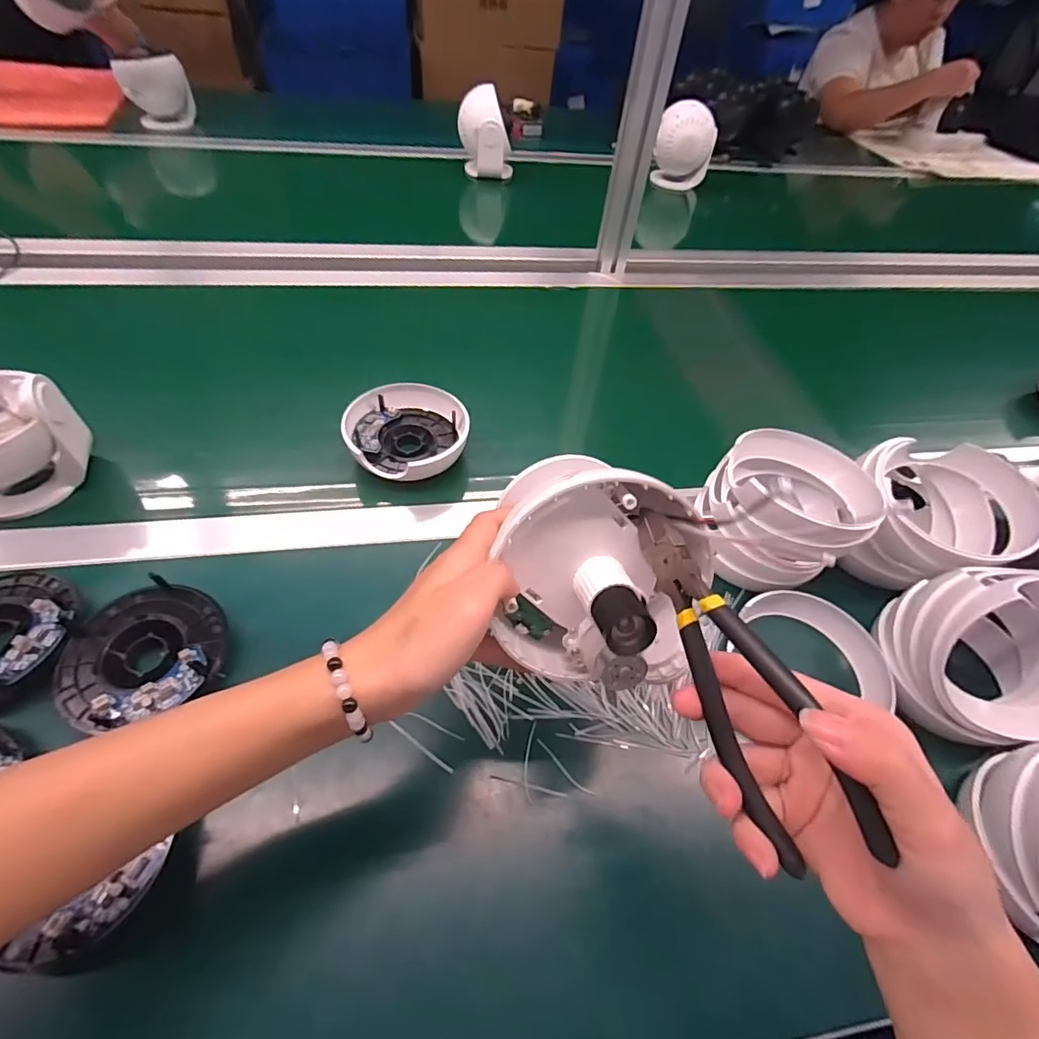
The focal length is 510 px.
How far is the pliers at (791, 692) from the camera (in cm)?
21.6
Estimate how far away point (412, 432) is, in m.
0.48
